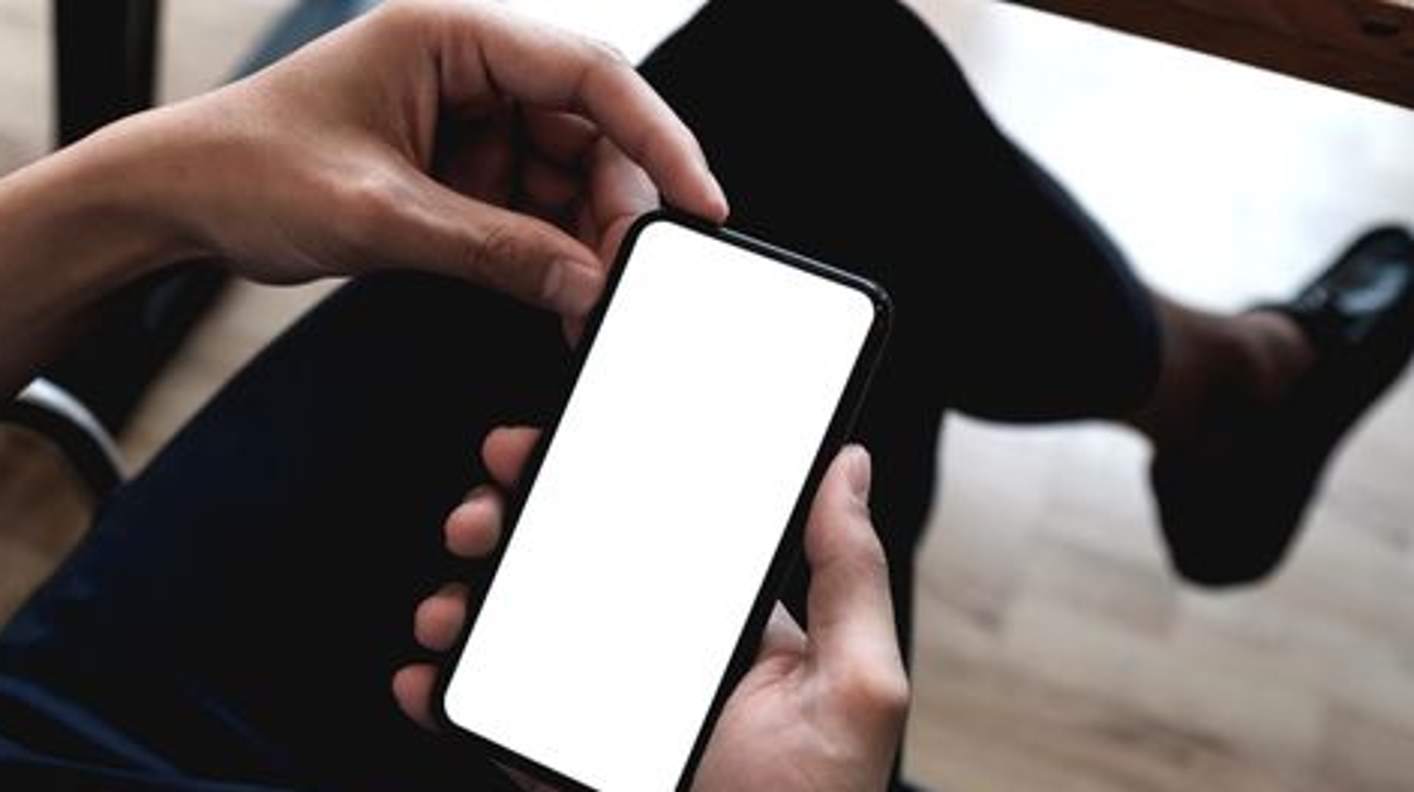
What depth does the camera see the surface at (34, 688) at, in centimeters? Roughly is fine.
47 centimeters.

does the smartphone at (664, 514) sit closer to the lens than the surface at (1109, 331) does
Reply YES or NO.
YES.

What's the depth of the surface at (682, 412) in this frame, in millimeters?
462 millimeters.

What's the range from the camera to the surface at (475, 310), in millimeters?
504 millimeters.

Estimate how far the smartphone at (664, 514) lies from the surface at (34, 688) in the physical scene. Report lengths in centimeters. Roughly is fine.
17 centimeters.

